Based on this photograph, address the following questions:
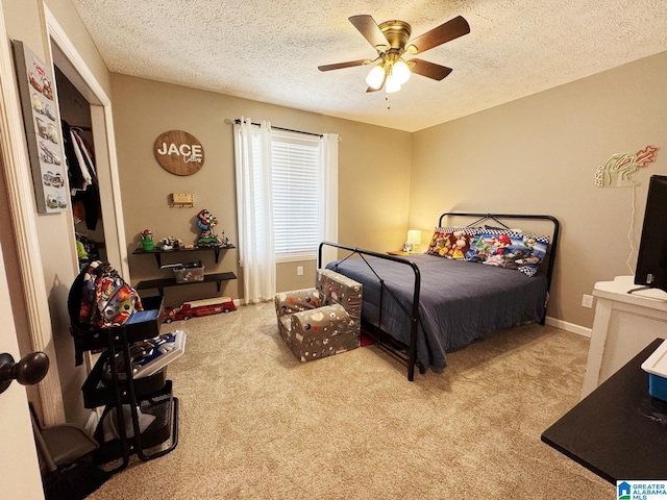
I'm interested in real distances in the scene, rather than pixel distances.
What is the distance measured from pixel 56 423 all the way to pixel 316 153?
3.51m

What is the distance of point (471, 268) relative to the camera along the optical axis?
2.90 m

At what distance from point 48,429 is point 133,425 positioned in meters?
0.30

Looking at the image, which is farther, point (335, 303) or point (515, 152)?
point (515, 152)

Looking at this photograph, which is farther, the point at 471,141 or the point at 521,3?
the point at 471,141

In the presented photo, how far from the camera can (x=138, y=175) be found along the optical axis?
2875 mm

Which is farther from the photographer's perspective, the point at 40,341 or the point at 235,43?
the point at 235,43

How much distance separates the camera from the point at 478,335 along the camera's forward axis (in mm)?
2314

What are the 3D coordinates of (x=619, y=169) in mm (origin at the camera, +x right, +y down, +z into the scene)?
(2583, -729, 2488)

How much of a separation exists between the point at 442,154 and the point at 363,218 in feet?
4.90

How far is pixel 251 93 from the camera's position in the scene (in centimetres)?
315

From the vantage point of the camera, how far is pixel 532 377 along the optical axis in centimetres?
207

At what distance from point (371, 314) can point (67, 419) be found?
201 centimetres

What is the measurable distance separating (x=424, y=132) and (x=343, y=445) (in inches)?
171

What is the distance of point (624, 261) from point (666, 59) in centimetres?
165

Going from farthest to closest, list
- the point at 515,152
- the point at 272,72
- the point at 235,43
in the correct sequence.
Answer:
the point at 515,152, the point at 272,72, the point at 235,43

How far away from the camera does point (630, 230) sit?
8.09 feet

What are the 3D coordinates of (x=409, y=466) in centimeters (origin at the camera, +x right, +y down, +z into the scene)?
(37, 107, 136)

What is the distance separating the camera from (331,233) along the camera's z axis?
401cm

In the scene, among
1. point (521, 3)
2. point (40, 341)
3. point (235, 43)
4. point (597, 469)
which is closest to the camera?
point (597, 469)

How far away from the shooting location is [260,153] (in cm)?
338

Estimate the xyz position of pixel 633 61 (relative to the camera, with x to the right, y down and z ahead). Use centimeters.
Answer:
(256, -161, 235)

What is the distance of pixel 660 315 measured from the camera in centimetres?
122
